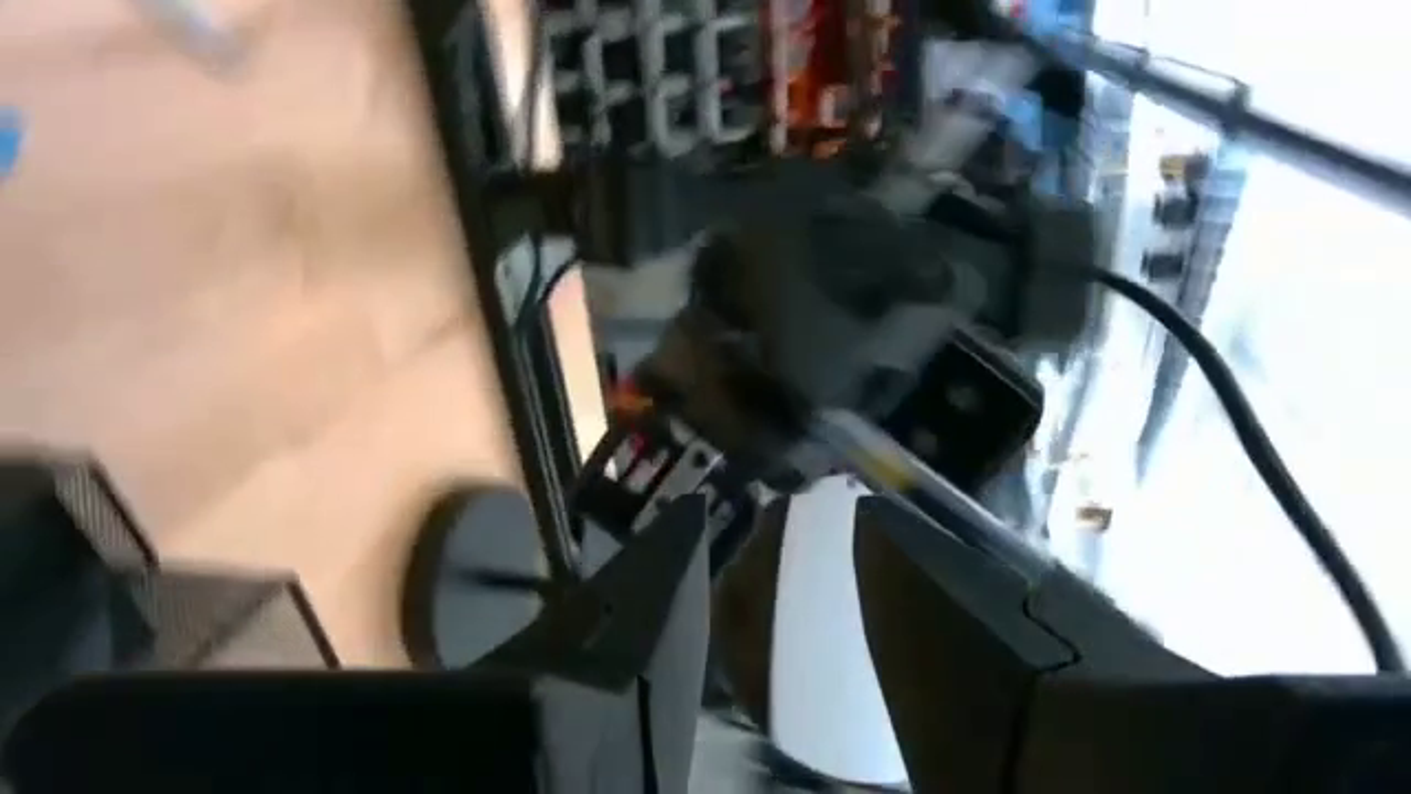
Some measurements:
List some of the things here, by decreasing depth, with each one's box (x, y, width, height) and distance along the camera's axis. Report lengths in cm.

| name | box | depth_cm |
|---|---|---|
| black mesh container | [542, 0, 230, 159] | 191.6 |
| black round base | [401, 483, 144, 187] | 51.3 |
| black metal rack | [408, 0, 1003, 576] | 46.1 |
| black mesh container | [0, 450, 337, 289] | 26.9 |
| blue object | [0, 108, 22, 71] | 25.1 |

